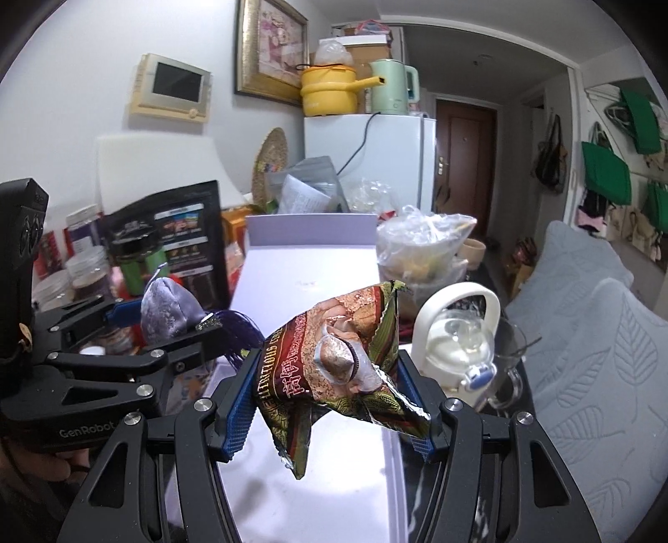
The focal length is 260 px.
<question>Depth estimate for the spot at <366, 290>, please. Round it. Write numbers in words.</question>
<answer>Four inches.</answer>
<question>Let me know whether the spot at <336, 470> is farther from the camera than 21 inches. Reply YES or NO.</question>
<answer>NO.</answer>
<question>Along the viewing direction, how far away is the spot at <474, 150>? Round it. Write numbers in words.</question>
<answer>One hundred eleven inches.</answer>
